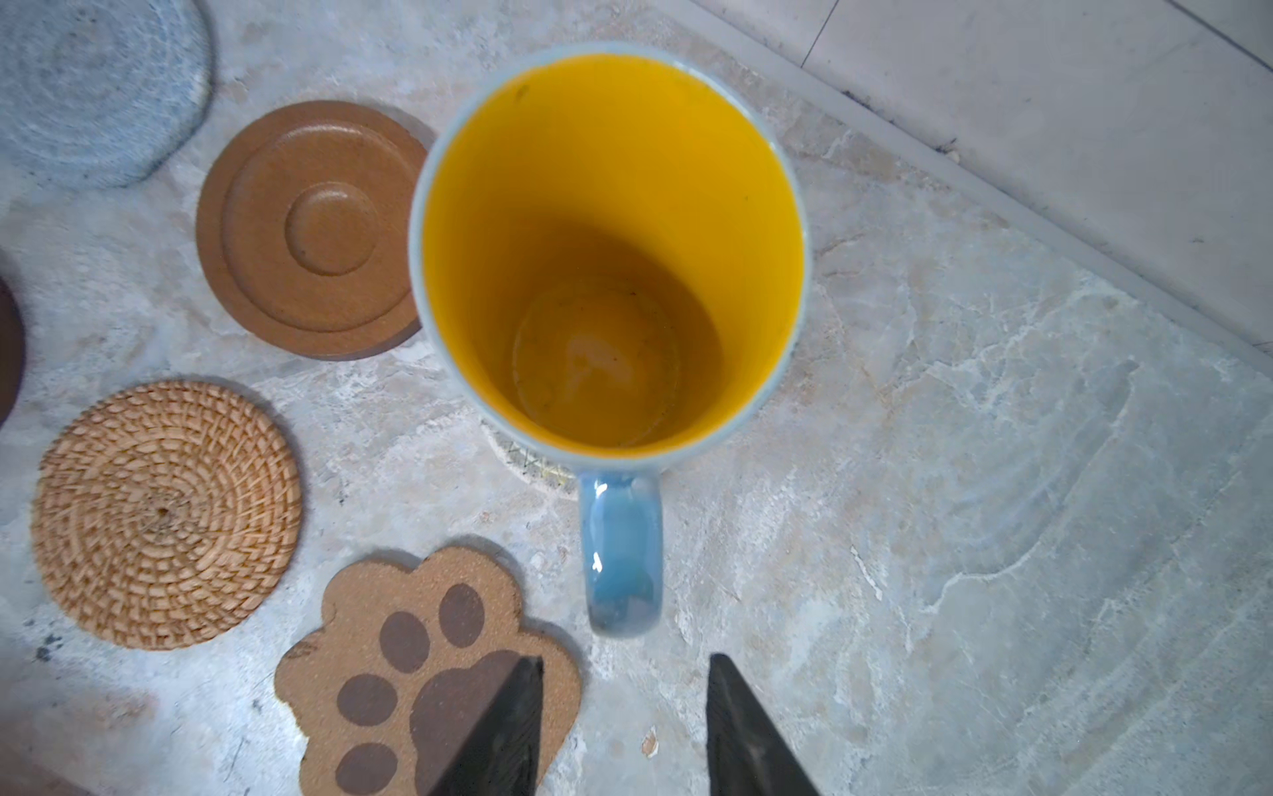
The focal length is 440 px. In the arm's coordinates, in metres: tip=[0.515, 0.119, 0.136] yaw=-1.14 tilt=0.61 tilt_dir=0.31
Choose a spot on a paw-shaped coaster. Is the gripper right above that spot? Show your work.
Paw-shaped coaster: pixel (391, 681)
Going straight down, the gripper lands at: (588, 581)
Error right in the image ≈ -0.085 m
Error up in the image ≈ -0.037 m
Image right, in the arm's axes = (cos(yaw), sin(yaw)) = (cos(-1.14), sin(-1.14)) = (0.418, -0.909)
Image up, in the arm's axes = (-sin(yaw), cos(yaw)) = (0.909, 0.418)
Move = error right * image right + error up * image up = -0.085 * (0.418, -0.909) + (-0.037) * (0.909, 0.418) = (-0.069, 0.062) m
New position = tip + move = (0.515, 0.119) + (-0.069, 0.062) = (0.446, 0.181) m
Distance to move = sqrt((-0.069)^2 + 0.062^2) = 0.093 m
Lined up (within 0.02 m)? 0.093 >= 0.02, so no
